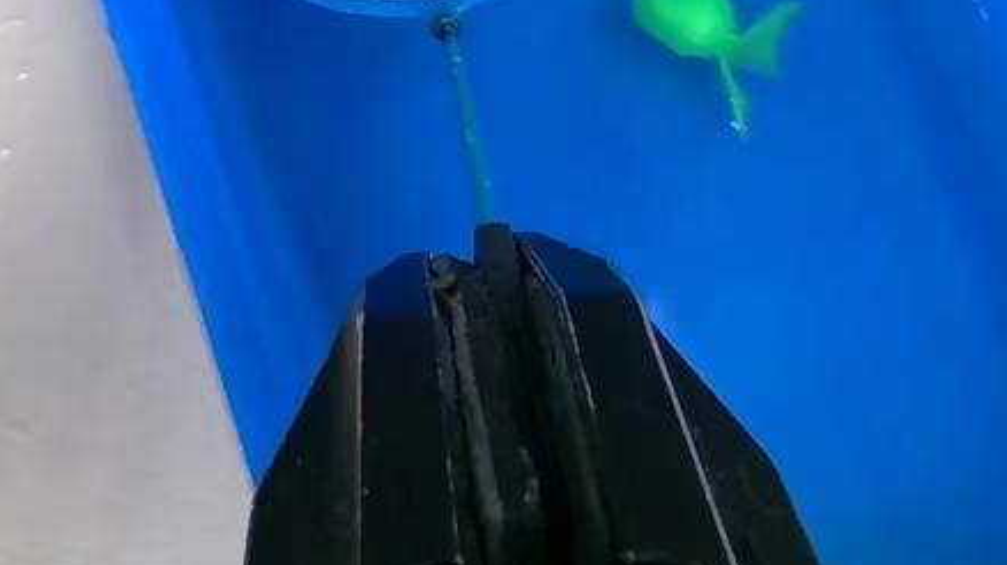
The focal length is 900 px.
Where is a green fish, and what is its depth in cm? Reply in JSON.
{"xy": [683, 14], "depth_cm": 18.3}
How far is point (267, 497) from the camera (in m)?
0.06
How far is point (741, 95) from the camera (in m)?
0.19
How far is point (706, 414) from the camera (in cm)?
6.5
